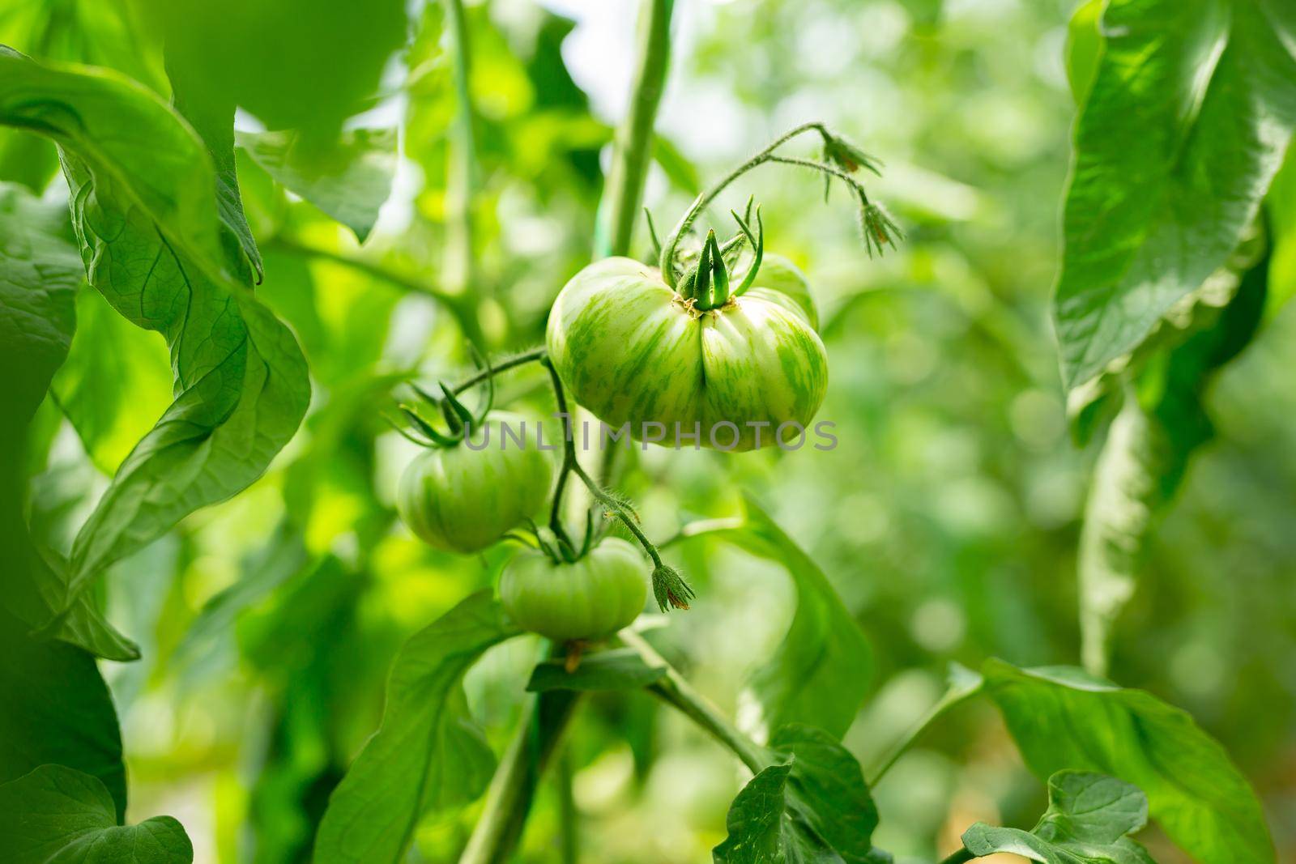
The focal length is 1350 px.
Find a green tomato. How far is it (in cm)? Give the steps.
Pixel: (688, 356)
Endpoints: (548, 330), (826, 382)
Size in pixels = √((826 - 548)² + (382 - 330)²) = 283 px
Actual size ≈ 6.9 cm
Distance from the camera = focal length × actual size / size in pixels = 1350 × 6.9 / 283 = 32.9 cm
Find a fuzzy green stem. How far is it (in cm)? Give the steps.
Pixel: (565, 453)
Endpoints: (547, 356), (569, 546)
Size in pixels = √((569 - 547)² + (546 - 356)²) = 191 px
Actual size ≈ 5.3 cm
Distance from the camera = focal length × actual size / size in pixels = 1350 × 5.3 / 191 = 37.5 cm
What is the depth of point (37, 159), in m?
0.490
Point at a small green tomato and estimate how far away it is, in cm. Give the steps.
Pixel: (476, 486)
Endpoints: (408, 525), (543, 449)
Size in pixels = √((543 - 408)² + (525 - 449)²) = 155 px
Actual size ≈ 4.4 cm
Distance from the camera = focal length × actual size / size in pixels = 1350 × 4.4 / 155 = 38.3 cm
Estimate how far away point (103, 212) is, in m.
0.330
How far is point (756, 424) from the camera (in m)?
0.333
